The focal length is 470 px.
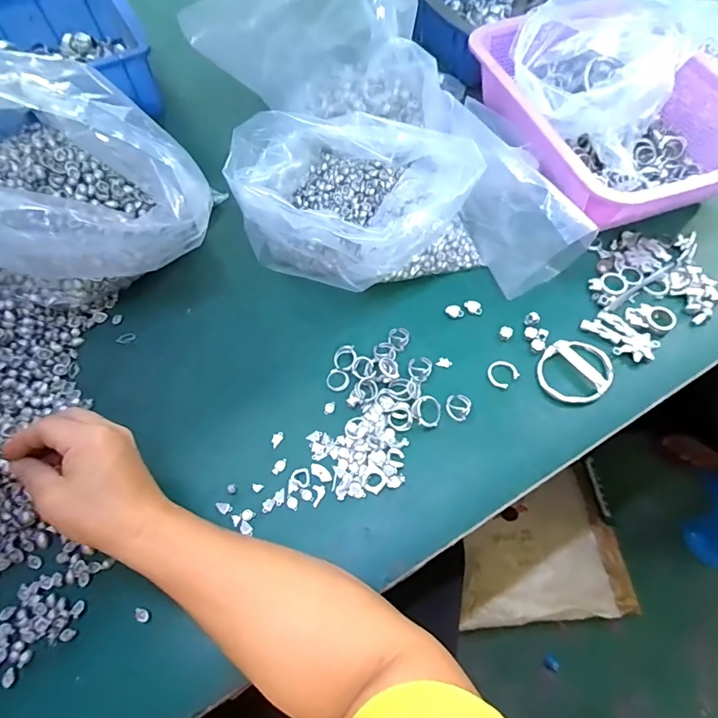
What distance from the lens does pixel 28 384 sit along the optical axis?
0.432m

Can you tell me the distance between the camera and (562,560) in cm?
93.6

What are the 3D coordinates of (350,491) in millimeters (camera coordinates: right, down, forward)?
(-7, 108, 381)

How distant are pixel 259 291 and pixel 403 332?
0.153 meters

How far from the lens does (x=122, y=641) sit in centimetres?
34.0

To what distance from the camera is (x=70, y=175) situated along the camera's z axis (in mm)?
451

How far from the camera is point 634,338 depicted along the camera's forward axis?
1.416 feet

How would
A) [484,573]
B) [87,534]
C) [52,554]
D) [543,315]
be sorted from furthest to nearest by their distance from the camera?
[484,573]
[543,315]
[52,554]
[87,534]

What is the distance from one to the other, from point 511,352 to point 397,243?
0.146 meters

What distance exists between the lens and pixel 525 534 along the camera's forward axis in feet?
3.188

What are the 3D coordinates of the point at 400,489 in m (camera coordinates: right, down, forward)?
(0.034, 0.106, 0.381)

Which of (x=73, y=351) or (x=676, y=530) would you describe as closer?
(x=73, y=351)

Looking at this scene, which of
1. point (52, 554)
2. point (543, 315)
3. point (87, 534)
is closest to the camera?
point (87, 534)

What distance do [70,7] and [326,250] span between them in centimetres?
49.6

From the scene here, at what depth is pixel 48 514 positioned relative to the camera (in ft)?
0.985

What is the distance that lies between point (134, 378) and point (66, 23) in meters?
0.501

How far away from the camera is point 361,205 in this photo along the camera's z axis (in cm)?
45.8

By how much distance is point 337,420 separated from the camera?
1.347 ft

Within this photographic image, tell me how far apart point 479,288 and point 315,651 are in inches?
13.51

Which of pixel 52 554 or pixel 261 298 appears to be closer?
pixel 52 554

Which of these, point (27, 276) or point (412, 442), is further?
point (27, 276)

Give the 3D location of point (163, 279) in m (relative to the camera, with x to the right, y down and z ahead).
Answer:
(-0.203, -0.083, 0.487)

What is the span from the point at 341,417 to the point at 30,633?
0.910ft
